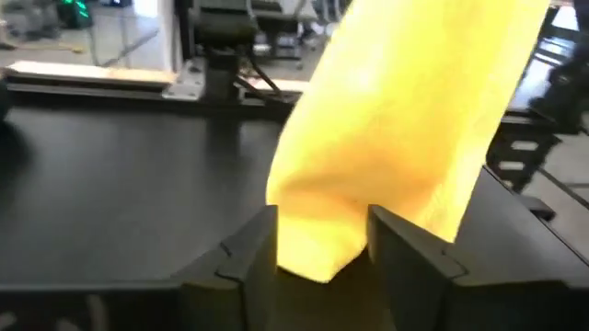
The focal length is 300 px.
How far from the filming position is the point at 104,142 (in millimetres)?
358

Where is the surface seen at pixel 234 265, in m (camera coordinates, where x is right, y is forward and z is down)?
(-0.013, 0.064, 0.021)

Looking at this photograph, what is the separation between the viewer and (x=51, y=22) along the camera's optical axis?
138.66 inches

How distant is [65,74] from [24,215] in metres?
0.330

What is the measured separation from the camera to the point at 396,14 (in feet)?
0.422

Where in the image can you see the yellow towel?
(404, 138)

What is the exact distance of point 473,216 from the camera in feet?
1.025

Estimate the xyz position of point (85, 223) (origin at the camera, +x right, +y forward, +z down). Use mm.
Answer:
(-182, 253, 48)

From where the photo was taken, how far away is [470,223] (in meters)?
0.302

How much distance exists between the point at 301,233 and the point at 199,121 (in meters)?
0.314

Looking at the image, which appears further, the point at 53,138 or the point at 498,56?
the point at 53,138

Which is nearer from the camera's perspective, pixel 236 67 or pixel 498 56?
pixel 498 56

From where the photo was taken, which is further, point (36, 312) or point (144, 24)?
point (144, 24)

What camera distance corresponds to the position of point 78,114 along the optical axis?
1.338ft

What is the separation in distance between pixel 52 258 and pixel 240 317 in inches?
9.44

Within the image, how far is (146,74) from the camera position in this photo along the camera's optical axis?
0.530 metres

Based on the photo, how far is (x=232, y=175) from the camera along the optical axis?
331 millimetres

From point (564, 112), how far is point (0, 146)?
83.0cm
